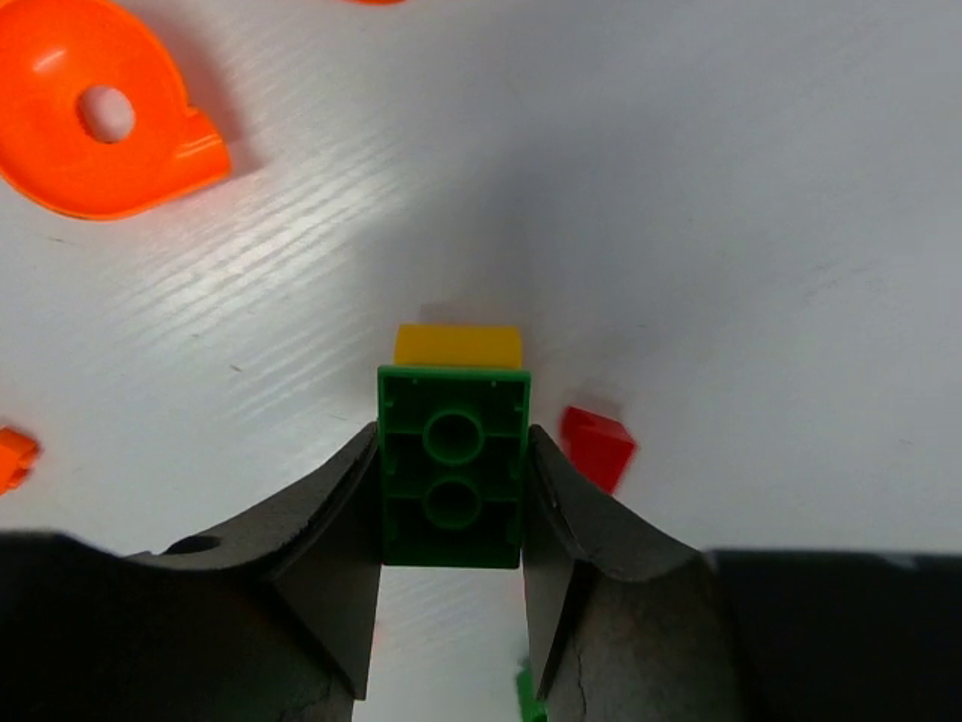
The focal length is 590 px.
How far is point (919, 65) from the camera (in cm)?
15.4
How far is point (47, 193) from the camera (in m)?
0.133
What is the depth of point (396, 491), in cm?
12.7
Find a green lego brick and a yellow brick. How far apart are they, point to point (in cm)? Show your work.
Green lego brick: pixel (453, 424), depth: about 12.9 cm
Yellow brick: pixel (478, 346), depth: about 13.2 cm
Gap across the image: about 1.8 cm
Depth gap = 13.2 - 12.9 = 0.3 cm
Straight-line distance = sqrt(gap across the image^2 + depth gap^2) = sqrt(1.8^2 + 0.3^2) = 1.8 cm
